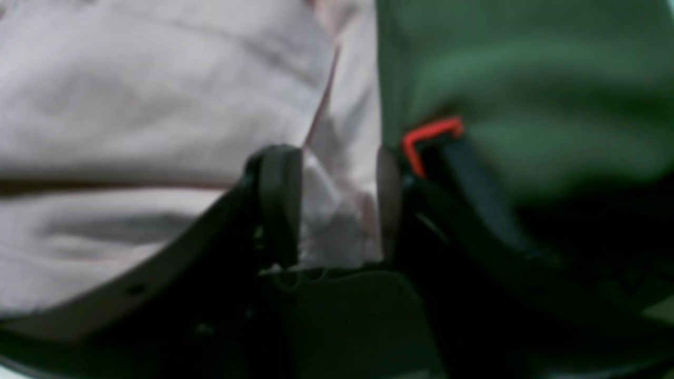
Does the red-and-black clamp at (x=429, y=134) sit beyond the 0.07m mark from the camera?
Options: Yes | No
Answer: Yes
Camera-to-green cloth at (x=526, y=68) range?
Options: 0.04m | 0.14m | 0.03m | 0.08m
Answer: 0.14m
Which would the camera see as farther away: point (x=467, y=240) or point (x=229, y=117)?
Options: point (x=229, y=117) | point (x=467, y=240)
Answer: point (x=229, y=117)
